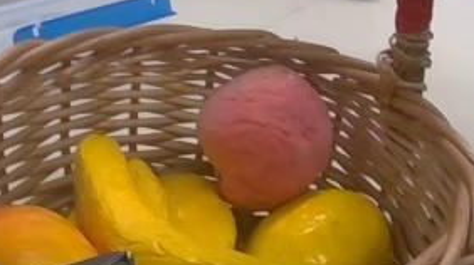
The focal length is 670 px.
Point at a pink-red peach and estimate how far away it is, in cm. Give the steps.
Pixel: (264, 129)
Edge pixels: (241, 74), (294, 197)
Size in the image = sqrt((294 - 241)^2 + (197 - 74)^2) = 134 px
Real size ≈ 5.7 cm
Depth = focal length * real size / size in the image = 670 * 5.7 / 134 = 28.5 cm
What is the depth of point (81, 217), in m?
0.238
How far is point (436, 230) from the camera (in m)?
0.256
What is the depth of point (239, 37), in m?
0.294
